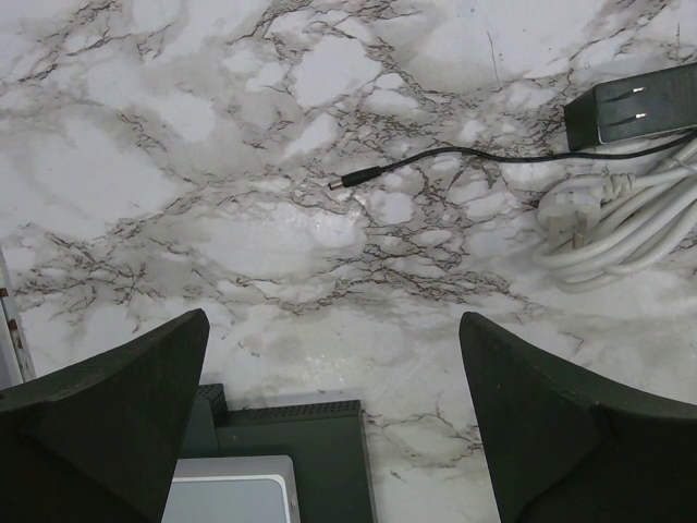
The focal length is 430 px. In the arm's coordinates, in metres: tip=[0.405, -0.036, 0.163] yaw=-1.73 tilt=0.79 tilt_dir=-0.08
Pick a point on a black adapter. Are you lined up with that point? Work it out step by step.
Black adapter: pixel (649, 104)
Spot straight below the gripper: (359, 275)
Error right in the picture ≈ 0.157 m
Error up in the picture ≈ 0.097 m
Picture right, in the arm's axes = (cos(yaw), sin(yaw)) = (cos(-1.73), sin(-1.73)) = (-0.159, -0.987)
Picture up, in the arm's axes = (-sin(yaw), cos(yaw)) = (0.987, -0.159)
Move = error right · picture right + error up · picture up = 0.157 · (-0.159, -0.987) + 0.097 · (0.987, -0.159) = (0.071, -0.170) m
Goal = tip + move = (0.405, -0.036) + (0.071, -0.170) = (0.476, -0.206) m
Distance to move = √(0.071² + (-0.170)²) = 0.184 m
Lined up (within 0.02 m)? 0.184 ≥ 0.02, so no
